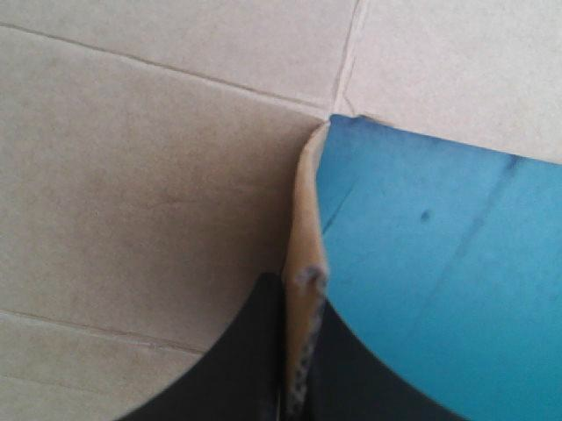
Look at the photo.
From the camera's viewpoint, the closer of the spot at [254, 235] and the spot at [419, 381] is the spot at [254, 235].
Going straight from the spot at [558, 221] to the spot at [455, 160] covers 2.0 inches.
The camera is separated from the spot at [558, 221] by 6.7 inches.
